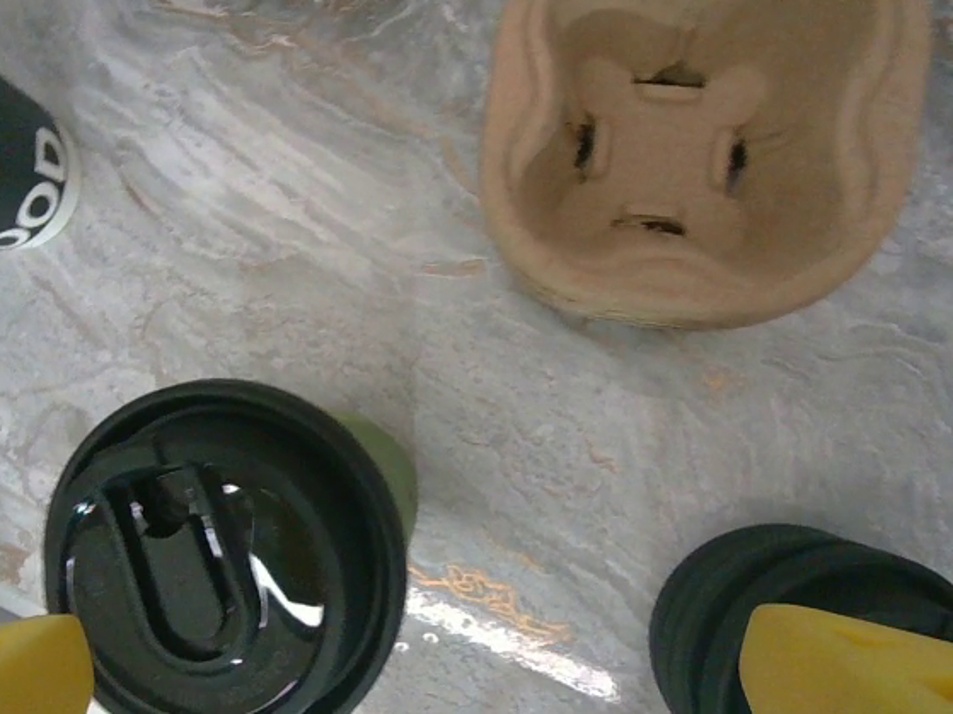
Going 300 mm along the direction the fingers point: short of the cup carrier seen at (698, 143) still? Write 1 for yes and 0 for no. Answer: 0
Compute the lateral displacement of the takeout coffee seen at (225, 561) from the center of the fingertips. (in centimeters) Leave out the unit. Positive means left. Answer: 4
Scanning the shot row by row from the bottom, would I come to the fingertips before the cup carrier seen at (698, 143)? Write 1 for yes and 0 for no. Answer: 1
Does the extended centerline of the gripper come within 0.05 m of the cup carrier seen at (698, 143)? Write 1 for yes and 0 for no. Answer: 0
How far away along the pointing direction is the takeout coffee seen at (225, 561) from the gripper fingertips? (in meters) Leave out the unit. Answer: 0.04
